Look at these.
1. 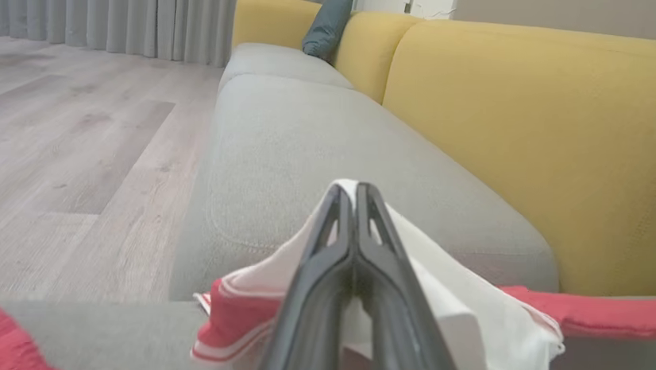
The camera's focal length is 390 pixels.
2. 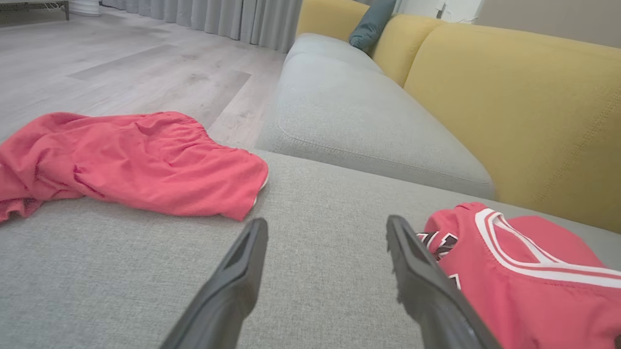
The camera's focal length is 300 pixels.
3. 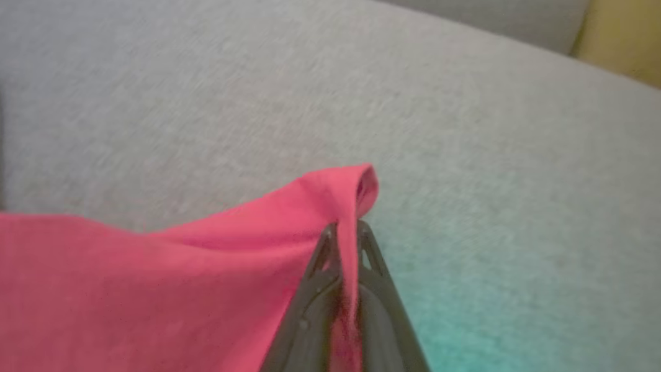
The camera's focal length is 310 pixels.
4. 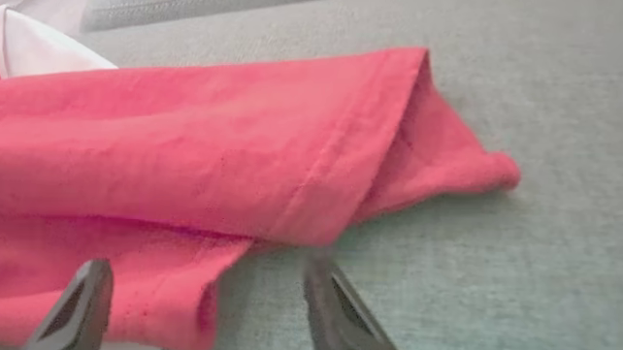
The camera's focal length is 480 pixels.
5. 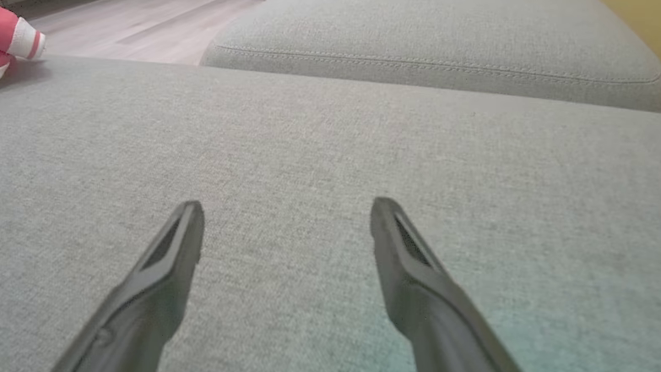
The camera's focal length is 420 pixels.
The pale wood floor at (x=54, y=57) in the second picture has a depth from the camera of 1.7 metres.
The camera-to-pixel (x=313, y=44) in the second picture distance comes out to 1.9 metres.
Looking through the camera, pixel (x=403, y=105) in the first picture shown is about 1.3 metres away.
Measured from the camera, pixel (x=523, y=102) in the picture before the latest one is 0.2 metres away.
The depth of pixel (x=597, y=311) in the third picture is 0.1 metres.
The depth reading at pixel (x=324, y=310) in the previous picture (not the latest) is 0.1 metres.
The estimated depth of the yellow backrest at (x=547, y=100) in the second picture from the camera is 0.7 metres.
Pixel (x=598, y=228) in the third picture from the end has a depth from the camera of 0.1 metres.
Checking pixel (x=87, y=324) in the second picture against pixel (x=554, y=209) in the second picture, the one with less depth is pixel (x=87, y=324) in the second picture.
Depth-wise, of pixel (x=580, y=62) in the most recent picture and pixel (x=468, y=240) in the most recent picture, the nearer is pixel (x=468, y=240) in the most recent picture.
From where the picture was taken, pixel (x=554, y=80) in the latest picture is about 0.4 metres away.
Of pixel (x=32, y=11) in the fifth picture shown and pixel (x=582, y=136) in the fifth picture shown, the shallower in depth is pixel (x=582, y=136) in the fifth picture shown.
